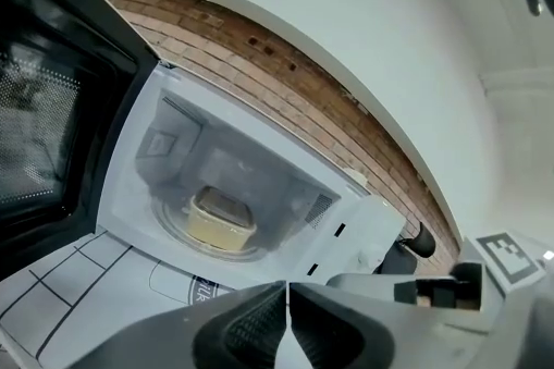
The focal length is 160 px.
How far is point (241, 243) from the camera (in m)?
0.258
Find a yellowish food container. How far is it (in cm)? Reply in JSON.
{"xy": [220, 220], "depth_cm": 23.2}
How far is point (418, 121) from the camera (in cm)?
60.2
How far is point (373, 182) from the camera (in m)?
0.786
